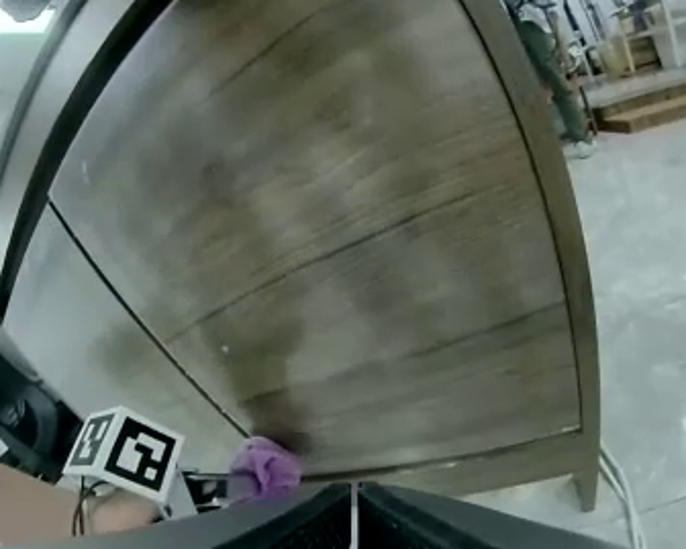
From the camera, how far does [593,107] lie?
1.870m

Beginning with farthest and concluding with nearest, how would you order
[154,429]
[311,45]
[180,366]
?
[180,366] → [154,429] → [311,45]

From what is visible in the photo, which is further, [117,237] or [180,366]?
[180,366]

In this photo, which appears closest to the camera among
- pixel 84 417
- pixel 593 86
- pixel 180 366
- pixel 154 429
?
pixel 154 429

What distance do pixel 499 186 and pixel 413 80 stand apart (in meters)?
0.078

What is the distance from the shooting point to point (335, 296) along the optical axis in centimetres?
23.1

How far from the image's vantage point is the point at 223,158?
204 millimetres

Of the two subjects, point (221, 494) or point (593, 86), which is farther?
point (593, 86)

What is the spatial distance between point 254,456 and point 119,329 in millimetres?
215

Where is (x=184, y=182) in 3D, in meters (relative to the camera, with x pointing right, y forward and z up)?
(-0.117, 0.218, 0.071)

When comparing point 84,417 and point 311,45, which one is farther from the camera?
point 84,417

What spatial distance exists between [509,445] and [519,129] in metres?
0.281

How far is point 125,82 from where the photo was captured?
0.192 metres

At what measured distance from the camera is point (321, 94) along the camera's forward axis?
0.576 ft

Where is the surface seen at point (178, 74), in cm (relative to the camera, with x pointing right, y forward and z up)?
(-11.0, 18.5, 14.0)

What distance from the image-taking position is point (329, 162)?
0.192 meters

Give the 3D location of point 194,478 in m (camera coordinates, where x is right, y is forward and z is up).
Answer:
(-0.149, 0.244, -0.194)

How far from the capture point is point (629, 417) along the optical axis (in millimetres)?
362

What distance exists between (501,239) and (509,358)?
0.320ft

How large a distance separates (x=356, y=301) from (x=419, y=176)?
0.098 m

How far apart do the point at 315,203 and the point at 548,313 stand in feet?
0.590

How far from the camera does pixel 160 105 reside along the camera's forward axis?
196mm

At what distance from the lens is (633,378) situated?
0.415 meters
